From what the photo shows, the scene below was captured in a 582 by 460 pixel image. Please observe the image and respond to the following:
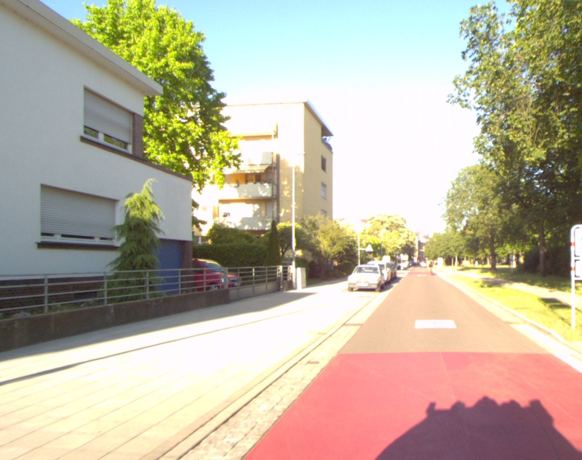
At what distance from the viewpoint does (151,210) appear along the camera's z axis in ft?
45.6

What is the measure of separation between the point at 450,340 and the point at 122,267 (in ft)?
30.8

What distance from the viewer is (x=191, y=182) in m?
19.9

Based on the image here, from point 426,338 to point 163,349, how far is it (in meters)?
5.13

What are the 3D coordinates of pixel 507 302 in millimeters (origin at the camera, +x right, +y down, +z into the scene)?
(7985, 2656, 14195)

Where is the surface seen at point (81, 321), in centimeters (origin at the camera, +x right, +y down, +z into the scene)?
(-381, 181, 957)

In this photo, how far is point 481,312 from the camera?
12695 millimetres

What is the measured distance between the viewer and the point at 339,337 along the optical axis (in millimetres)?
10035

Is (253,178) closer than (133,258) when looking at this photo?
No

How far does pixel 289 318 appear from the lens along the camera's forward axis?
12811 millimetres

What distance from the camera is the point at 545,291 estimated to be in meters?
16.6

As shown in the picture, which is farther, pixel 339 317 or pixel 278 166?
pixel 278 166

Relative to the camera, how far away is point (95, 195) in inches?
581

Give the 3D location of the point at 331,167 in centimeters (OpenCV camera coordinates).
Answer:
(490, -679, 4754)

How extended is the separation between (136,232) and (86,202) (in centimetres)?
192

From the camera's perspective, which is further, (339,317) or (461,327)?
(339,317)

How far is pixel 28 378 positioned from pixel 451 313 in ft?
33.3

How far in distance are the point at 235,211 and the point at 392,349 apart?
33.0 meters

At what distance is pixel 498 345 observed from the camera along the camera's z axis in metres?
7.61

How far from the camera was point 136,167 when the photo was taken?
1659cm

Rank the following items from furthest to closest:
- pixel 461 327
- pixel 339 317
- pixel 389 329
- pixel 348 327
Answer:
pixel 339 317, pixel 348 327, pixel 389 329, pixel 461 327

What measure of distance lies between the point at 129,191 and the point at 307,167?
24033 millimetres

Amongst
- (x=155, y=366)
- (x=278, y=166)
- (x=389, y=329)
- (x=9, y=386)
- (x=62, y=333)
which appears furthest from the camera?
(x=278, y=166)
